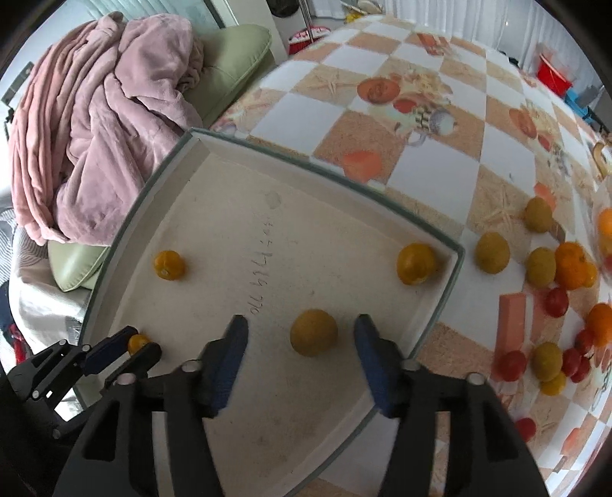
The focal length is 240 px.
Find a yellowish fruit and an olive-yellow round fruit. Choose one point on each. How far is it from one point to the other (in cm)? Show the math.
Yellowish fruit: at (492, 254), depth ~ 10.5 cm
Olive-yellow round fruit: at (315, 328), depth ~ 11.2 cm
Gap in the image plane ~ 11.2 cm
Depth gap = 11.2 - 10.5 = 0.7 cm
Distance = sqrt(gap in the image plane**2 + depth gap**2) = sqrt(11.2**2 + 0.7**2) = 11.2 cm
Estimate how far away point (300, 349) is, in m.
0.116
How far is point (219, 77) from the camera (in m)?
0.451
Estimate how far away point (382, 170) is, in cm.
15.5
